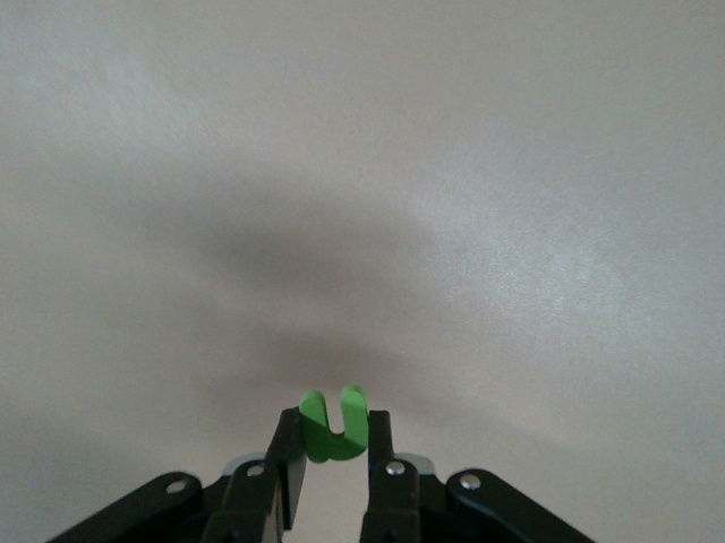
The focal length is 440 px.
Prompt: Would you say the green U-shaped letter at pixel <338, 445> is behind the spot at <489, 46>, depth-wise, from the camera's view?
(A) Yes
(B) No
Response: (B)

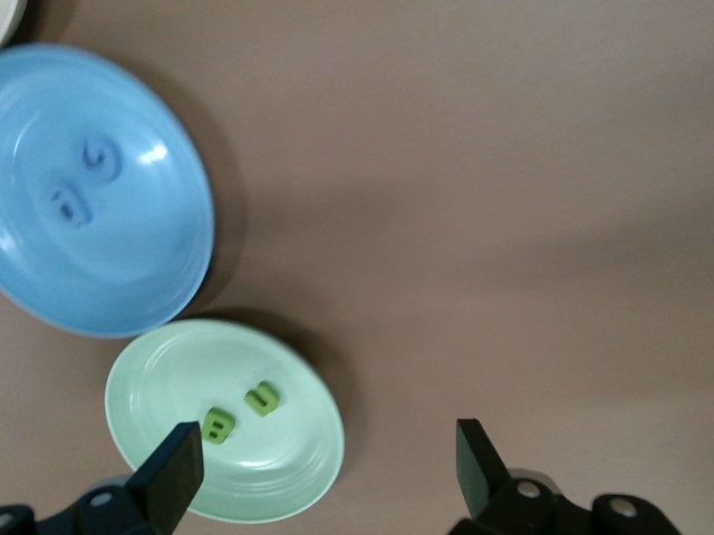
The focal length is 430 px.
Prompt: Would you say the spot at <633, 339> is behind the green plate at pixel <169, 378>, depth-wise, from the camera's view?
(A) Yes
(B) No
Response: (B)

